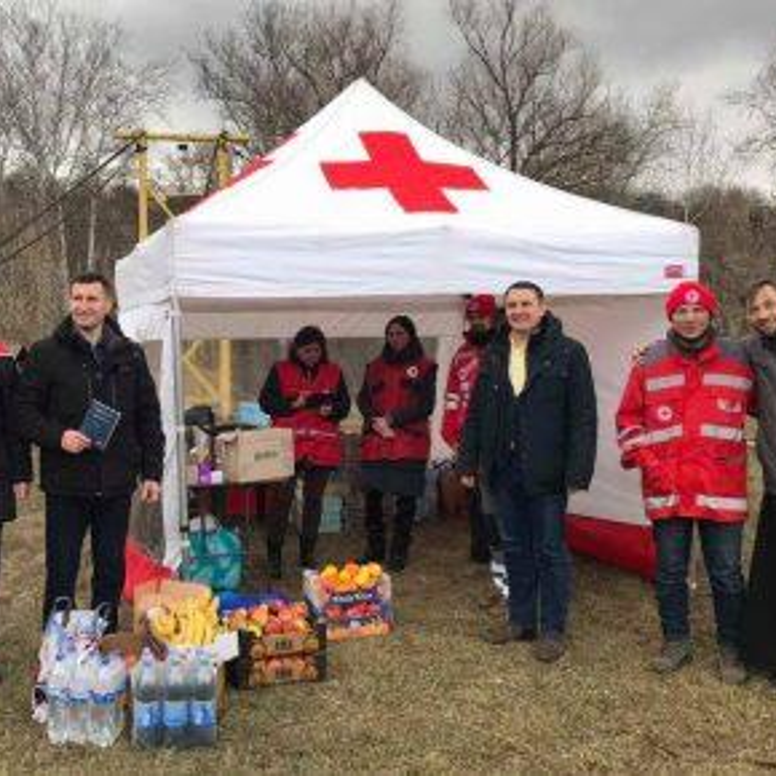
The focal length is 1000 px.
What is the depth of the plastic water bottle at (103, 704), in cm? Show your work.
Edges: (105, 652), (105, 748)
Physical span ≈ 33.9 cm
Apparent span = 748 − 652 = 96 px
Depth = focal length × physical span / apparent span = 1000 × 33.9 / 96 = 353.1 cm
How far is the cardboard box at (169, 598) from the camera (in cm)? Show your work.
Edges: (132, 613), (210, 588)
Physical span ≈ 33.6 cm
Apparent span = √((210 − 132)² + (613 − 588)²) = 82 px
Depth = focal length × physical span / apparent span = 1000 × 33.6 / 82 = 409.8 cm
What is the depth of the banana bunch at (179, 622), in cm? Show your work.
Edges: (147, 617), (220, 617)
Physical span ≈ 27.3 cm
Apparent span = 220 − 147 = 73 px
Depth = focal length × physical span / apparent span = 1000 × 27.3 / 73 = 374.0 cm
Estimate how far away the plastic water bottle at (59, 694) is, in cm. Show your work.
Edges: (66, 655), (63, 744)
Physical span ≈ 31.4 cm
Apparent span = √((66 − 63)² + (744 − 655)²) = 89 px
Depth = focal length × physical span / apparent span = 1000 × 31.4 / 89 = 352.8 cm
